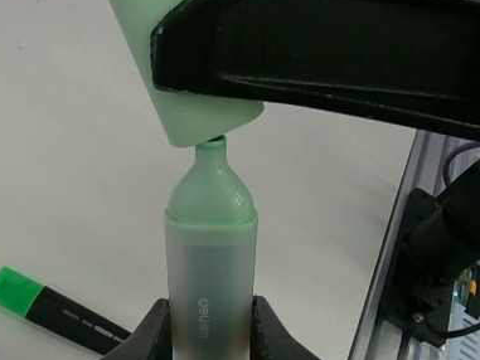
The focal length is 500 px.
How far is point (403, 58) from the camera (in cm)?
9.6
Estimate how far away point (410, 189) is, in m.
0.594
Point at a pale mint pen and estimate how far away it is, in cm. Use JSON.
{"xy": [212, 219], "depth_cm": 11.9}
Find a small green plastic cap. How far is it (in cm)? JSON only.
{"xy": [10, 290], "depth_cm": 34.1}
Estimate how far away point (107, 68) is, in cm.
51.9
